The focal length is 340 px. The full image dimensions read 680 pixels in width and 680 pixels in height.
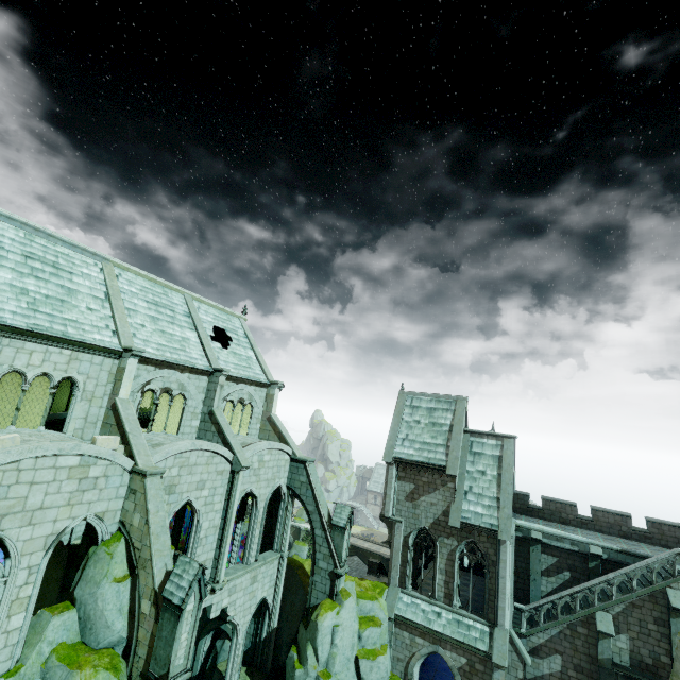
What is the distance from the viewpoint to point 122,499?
1422cm

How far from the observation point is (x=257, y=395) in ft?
86.2

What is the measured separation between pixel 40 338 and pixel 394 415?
22915 millimetres

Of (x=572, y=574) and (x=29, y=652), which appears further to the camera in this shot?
(x=572, y=574)

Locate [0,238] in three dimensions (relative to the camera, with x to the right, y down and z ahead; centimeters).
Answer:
(-1594, -477, 1597)

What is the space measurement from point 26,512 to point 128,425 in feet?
15.0

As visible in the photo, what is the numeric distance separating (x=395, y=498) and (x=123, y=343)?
2088 centimetres

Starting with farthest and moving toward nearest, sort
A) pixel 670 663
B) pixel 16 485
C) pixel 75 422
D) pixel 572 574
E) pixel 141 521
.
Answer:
pixel 572 574, pixel 670 663, pixel 75 422, pixel 141 521, pixel 16 485

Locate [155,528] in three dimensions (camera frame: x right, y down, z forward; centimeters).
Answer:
(-720, 737, 1328)

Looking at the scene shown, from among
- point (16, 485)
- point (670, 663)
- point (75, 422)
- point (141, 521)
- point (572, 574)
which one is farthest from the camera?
point (572, 574)

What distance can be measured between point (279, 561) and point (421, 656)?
1071 cm

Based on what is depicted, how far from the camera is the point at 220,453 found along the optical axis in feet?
61.4

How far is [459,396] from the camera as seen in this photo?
88.7 feet

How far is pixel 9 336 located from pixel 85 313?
149 inches

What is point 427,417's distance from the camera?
27.2 meters

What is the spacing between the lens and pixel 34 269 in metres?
16.4

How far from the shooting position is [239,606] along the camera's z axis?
65.4ft

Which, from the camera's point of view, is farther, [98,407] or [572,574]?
[572,574]

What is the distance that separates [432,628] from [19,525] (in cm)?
2309

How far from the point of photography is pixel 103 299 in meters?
18.8

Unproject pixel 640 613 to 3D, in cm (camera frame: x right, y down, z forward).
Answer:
(1655, 1509, 1875)

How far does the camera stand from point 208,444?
18031 mm

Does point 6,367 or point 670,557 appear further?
point 670,557
